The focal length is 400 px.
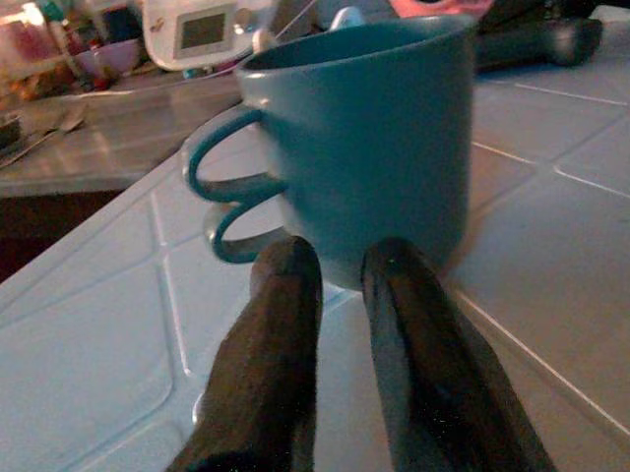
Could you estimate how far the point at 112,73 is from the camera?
89.5 centimetres

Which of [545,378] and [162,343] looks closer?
[545,378]

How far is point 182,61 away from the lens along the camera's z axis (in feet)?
2.293

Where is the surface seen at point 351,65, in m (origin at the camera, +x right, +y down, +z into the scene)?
(0.010, -0.043, 0.104)

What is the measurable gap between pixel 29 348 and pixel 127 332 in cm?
5.2

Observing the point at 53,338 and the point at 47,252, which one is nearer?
the point at 53,338

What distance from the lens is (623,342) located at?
0.119 meters

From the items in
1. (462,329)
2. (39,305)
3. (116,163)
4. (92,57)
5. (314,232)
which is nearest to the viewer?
(462,329)

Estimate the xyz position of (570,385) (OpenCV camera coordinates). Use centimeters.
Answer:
(7.3, 4.4, 11.2)

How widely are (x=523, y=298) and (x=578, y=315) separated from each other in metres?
0.017

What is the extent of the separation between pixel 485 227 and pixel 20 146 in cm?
72.5

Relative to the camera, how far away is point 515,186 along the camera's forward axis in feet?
0.682

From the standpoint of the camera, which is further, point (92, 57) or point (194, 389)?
point (92, 57)

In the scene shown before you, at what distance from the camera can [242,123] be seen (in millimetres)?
120

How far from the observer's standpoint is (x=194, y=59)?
68.7 centimetres

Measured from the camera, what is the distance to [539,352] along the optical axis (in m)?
0.123

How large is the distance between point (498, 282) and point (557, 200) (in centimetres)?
6.9

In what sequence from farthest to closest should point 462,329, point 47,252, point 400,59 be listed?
point 47,252
point 400,59
point 462,329

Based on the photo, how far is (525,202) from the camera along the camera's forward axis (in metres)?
0.194

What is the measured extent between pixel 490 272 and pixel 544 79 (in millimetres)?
263

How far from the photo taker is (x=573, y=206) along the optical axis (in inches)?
7.16

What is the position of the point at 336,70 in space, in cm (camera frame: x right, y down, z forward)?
(0.6, -4.2, 10.5)

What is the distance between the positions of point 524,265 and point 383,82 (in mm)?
97
